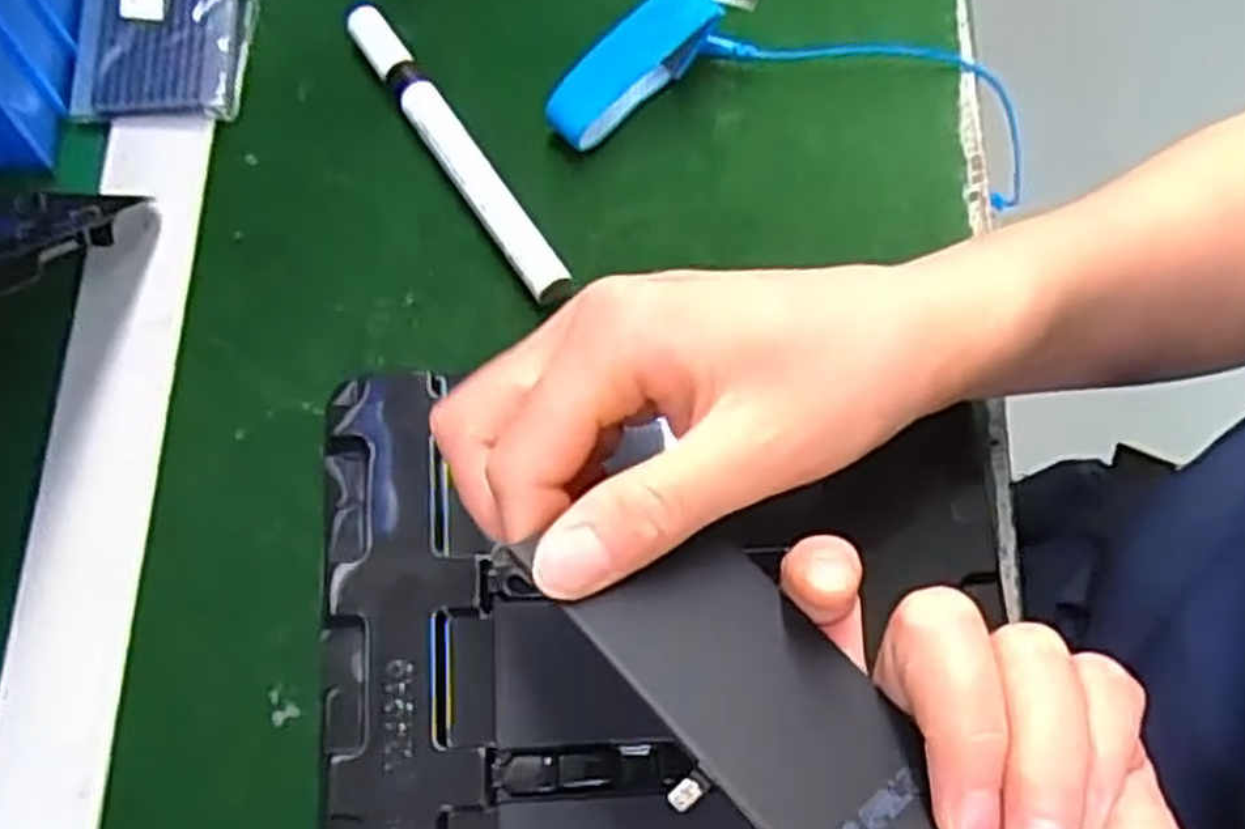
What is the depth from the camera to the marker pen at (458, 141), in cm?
37.9
